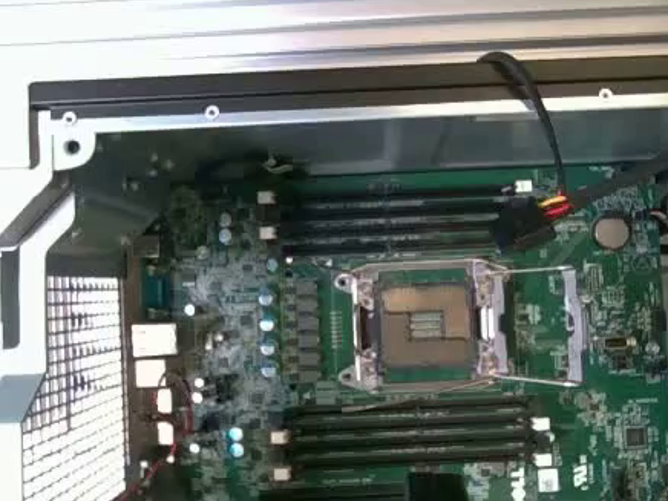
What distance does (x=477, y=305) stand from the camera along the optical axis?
0.352 metres

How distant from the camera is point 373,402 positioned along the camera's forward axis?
1.164 ft

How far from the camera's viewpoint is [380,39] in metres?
0.384

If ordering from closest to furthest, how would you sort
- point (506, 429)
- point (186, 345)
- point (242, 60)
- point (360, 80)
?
point (360, 80), point (506, 429), point (186, 345), point (242, 60)

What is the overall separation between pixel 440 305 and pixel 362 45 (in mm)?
172

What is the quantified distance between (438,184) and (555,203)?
13.7 centimetres

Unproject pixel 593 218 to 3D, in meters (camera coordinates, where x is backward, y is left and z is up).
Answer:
(-0.351, -0.156, 0.019)

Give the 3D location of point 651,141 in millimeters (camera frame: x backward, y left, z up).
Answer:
(-273, -150, 52)

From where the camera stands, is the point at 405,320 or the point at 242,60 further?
the point at 242,60

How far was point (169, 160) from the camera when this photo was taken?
0.309 m

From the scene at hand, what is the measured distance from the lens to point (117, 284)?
333 mm

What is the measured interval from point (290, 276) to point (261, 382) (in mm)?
65

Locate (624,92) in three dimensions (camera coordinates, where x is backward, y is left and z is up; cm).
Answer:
(-20.5, -10.2, 5.6)

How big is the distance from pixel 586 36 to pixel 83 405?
1.159 feet

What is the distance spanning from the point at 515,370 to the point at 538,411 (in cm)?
2.7

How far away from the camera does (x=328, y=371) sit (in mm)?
360

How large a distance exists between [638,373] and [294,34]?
0.977 feet

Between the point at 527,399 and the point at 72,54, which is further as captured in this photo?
the point at 72,54

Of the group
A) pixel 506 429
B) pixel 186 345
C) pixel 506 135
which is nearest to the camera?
pixel 506 135

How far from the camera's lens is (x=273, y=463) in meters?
0.359

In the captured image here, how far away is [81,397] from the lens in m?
0.283

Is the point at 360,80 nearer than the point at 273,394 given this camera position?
Yes

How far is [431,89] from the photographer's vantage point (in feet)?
0.689
